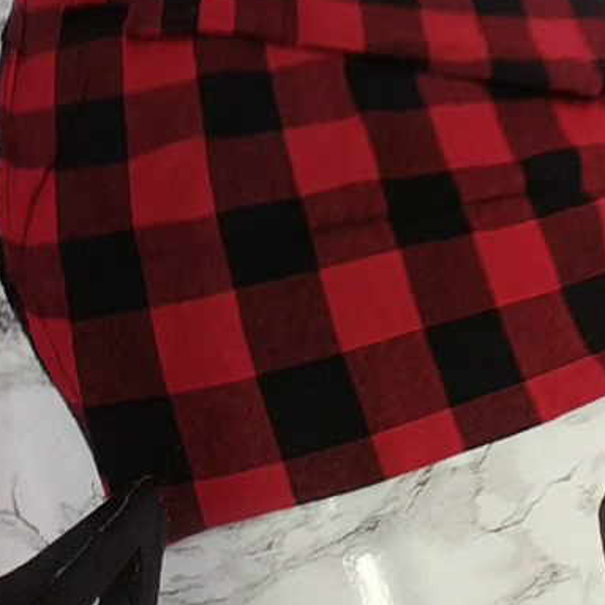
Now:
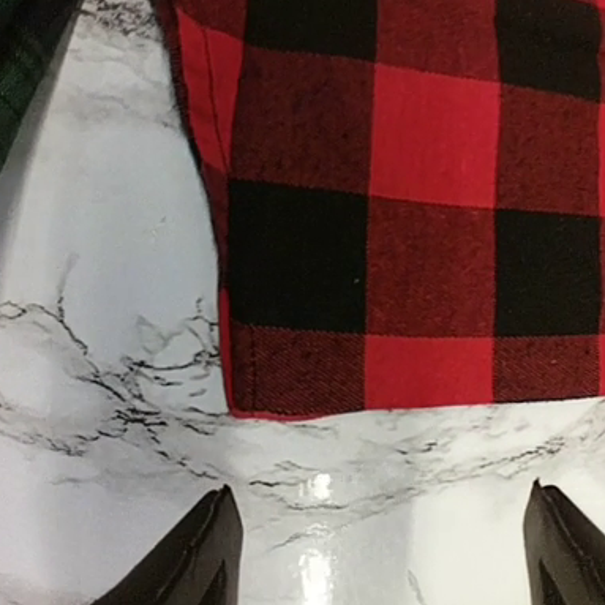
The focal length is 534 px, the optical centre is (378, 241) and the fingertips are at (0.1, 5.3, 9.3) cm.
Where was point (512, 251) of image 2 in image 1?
[278, 400]
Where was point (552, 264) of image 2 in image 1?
[312, 399]
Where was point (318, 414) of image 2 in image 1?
[176, 538]
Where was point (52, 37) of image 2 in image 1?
out of view
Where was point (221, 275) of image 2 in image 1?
[98, 466]
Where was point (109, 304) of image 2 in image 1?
[43, 498]
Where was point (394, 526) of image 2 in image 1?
out of view
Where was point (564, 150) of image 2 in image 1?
[298, 316]
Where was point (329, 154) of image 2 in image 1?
[138, 374]
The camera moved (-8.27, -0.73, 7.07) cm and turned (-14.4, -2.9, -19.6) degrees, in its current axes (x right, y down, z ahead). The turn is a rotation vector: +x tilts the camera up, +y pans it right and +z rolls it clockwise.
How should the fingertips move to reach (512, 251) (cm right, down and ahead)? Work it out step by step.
Match in image 1: (278, 400)
Lens distortion: small
With the camera's turn undone = (278, 400) rotated by (14.4, 2.9, 19.6) degrees = (285, 227)
Disparity in x = 285 - 512 = -227 px
Pixels from centre = 285 - 378 = -93 px
Depth = (focal length * move right - pixels from centre * move ahead) / disparity = (534 * (-8.27) - (-93) * 7.07) / (-227) = (-4416.18 - (-657.51)) / (-227) = -3758.67 / (-227) = 16.6 cm
Right of the camera = (x - centre x) * depth / focal length = (512 - 378) * 16.6 / 534 = 4.2 cm
Down from the camera = (y - centre y) * depth / focal length = (251 - 241) * 16.6 / 534 = 0.3 cm
From the fingertips = (right, down, depth) - fingertips = (4.2, 0.3, 16.6) - (0.1, 5.3, 9.3) = (4.1, -5.0, 7.3) cm
Between the fingers? no
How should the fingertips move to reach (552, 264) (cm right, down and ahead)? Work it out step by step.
Match in image 1: (312, 399)
Lens distortion: small
With the camera's turn undone = (312, 399) rotated by (14.4, 2.9, 19.6) degrees = (316, 237)
Disparity in x = 316 - 552 = -236 px
Pixels from centre = 316 - 378 = -62 px
Depth = (focal length * move right - pixels from centre * move ahead) / disparity = (534 * (-8.27) - (-62) * 7.07) / (-236) = (-4416.18 - (-438.34)) / (-236) = -3977.84 / (-236) = 16.9 cm
Right of the camera: about 5.7 cm
Down from the camera: about 0.8 cm
From the fingertips = (right, down, depth) - fingertips = (5.7, 0.8, 16.9) - (0.1, 5.3, 9.3) = (5.6, -4.5, 7.6) cm
Between the fingers? no
